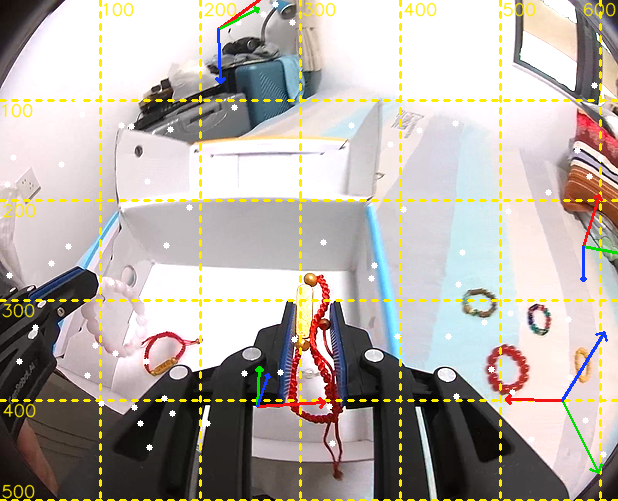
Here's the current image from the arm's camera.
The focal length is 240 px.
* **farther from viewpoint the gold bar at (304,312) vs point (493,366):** point (493,366)
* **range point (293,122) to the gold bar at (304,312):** 80 centimeters
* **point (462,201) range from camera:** 46 centimeters
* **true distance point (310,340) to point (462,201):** 51 centimeters
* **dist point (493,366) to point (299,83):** 124 centimeters
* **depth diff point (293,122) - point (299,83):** -19 centimeters
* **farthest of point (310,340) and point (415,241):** point (415,241)
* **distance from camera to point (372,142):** 25 centimeters
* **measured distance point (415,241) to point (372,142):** 19 centimeters
